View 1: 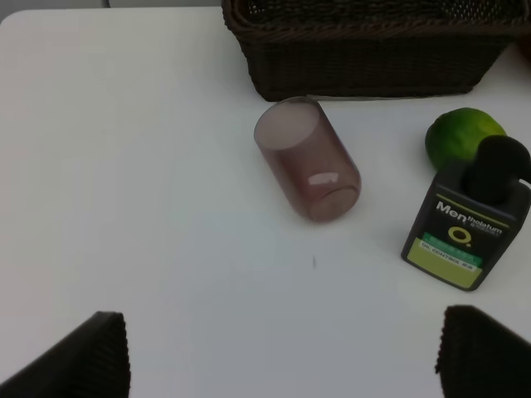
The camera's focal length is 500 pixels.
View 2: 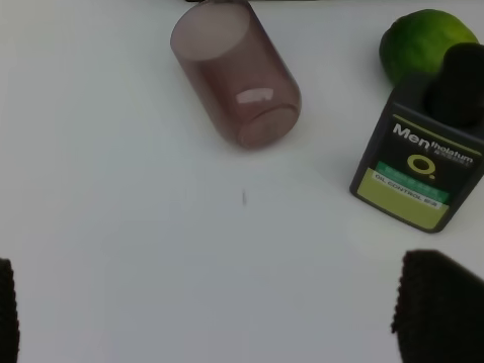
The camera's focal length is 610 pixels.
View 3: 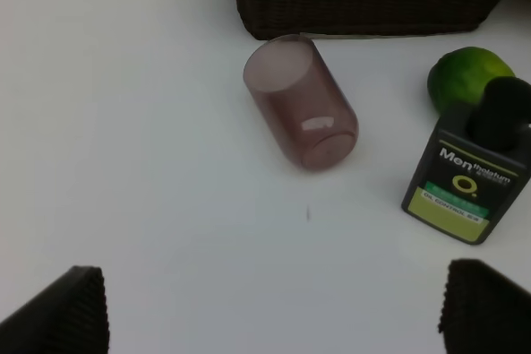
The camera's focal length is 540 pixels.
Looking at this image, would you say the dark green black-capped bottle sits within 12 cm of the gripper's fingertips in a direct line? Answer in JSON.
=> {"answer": false}
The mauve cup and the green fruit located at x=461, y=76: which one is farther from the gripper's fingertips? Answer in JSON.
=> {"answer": "green fruit"}
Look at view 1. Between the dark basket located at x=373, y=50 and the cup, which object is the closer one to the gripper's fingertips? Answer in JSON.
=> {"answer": "cup"}
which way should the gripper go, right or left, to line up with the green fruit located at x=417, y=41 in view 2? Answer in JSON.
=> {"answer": "right"}
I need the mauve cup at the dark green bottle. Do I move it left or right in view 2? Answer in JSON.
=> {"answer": "right"}
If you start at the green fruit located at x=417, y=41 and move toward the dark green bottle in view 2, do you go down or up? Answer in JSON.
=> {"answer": "down"}
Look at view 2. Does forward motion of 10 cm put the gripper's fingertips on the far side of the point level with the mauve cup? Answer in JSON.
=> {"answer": false}
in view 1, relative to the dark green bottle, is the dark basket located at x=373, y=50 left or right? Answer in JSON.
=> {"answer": "left"}
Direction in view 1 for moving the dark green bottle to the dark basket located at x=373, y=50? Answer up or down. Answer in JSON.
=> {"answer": "up"}
